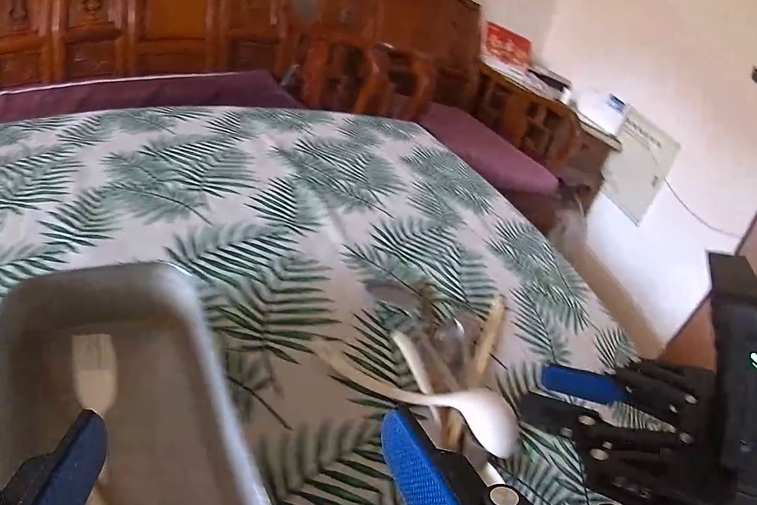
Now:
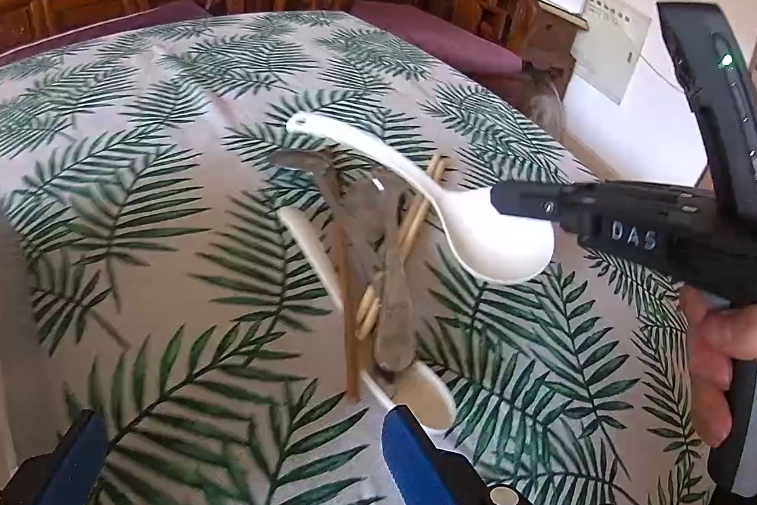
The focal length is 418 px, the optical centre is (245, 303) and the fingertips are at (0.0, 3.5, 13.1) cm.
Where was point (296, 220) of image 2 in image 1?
[404, 342]
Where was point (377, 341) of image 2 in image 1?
[464, 450]
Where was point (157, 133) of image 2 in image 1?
[286, 236]
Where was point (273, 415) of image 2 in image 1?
[392, 488]
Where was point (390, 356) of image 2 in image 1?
[474, 461]
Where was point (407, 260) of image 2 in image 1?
[478, 386]
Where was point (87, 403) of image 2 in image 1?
[262, 469]
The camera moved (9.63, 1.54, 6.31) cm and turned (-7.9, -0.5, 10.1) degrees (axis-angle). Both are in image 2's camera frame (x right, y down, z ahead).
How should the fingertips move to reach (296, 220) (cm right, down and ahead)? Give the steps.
In image 1: (404, 342)
Lens distortion: too large to triangulate
Estimated depth ≈ 23.5 cm
Right of the camera = (x − centre x) × depth ÷ focal length = (296 − 245) × 23.5 ÷ 418 = 2.9 cm
Down from the camera = (y − centre y) × depth ÷ focal length = (220 − 303) × 23.5 ÷ 418 = -4.7 cm
Offset = (right, down, depth) − fingertips = (2.9, -4.7, 23.5) − (0.0, 3.5, 13.1) = (2.9, -8.2, 10.4) cm
Would closing now pinch that exact spot? no
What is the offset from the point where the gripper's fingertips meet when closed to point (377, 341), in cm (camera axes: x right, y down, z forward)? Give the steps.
In image 1: (464, 450)
Lens distortion: too large to triangulate
Estimated depth ≈ 18.6 cm
Right of the camera ≈ 6.1 cm
Down from the camera ≈ 1.8 cm
Offset = (right, down, depth) − fingertips = (6.1, 1.8, 18.6) − (0.0, 3.5, 13.1) = (6.1, -1.7, 5.5) cm
Would closing now pinch that exact spot? no
